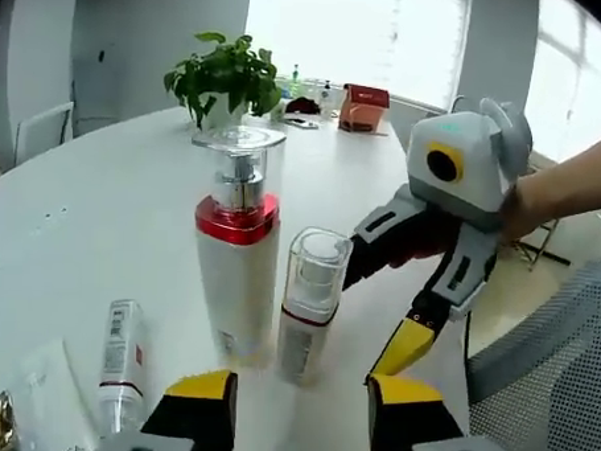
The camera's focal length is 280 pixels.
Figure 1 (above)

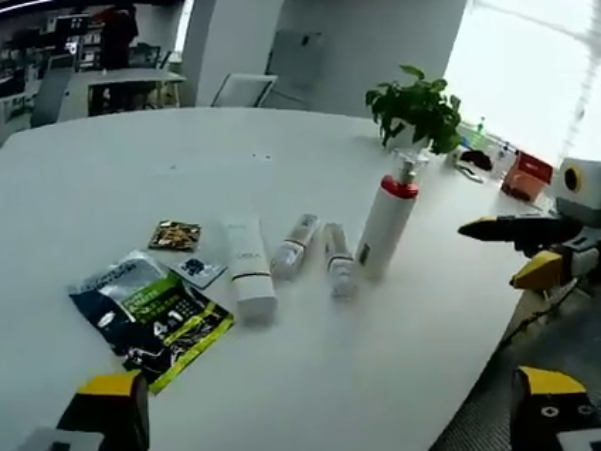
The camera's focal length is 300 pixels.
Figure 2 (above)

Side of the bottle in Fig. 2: right.
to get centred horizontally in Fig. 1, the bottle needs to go right.
